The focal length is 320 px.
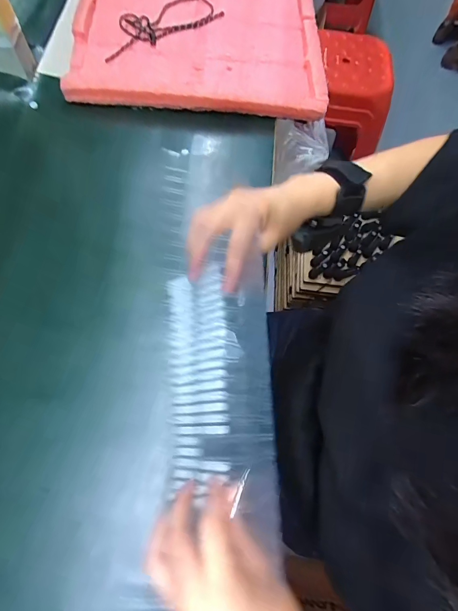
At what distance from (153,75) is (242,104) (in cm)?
13.7

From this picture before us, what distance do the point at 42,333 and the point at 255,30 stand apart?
0.582m

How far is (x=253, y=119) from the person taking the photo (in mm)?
491

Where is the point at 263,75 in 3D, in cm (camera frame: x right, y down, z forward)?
(5.2, -35.1, 50.3)

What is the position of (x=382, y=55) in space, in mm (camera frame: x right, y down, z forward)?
(462, -751, 1003)

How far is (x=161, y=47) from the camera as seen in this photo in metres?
0.514

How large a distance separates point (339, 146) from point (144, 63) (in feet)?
4.176

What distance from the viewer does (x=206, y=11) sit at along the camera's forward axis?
21.94 inches

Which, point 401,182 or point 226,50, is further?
point 226,50

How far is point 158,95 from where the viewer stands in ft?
1.493

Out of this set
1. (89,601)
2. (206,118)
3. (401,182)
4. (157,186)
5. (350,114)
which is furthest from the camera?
(350,114)

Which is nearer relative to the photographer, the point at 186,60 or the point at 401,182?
the point at 401,182

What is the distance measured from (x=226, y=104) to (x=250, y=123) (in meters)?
0.047

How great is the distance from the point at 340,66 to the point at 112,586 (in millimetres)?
1224

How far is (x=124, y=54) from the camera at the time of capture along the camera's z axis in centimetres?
49.2

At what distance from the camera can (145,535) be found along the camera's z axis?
29.1cm

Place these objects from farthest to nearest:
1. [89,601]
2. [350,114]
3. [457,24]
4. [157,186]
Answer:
[457,24] → [350,114] → [157,186] → [89,601]

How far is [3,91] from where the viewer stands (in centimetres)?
44.8

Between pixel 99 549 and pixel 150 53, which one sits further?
pixel 150 53

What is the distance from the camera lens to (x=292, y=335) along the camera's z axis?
44.9cm

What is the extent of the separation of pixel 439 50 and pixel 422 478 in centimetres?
233.1

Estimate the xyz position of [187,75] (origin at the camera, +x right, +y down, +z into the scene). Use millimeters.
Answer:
(-63, -342, 488)

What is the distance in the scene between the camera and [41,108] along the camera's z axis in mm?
468
